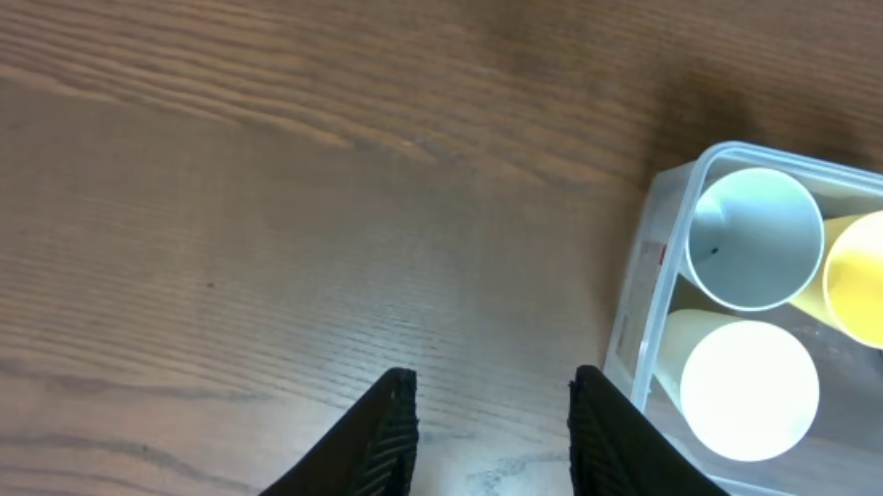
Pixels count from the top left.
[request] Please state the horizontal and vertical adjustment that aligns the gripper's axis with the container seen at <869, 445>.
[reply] 28.6 cm to the right, 25.0 cm down
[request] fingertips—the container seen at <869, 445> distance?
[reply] Approximately 42.5 cm
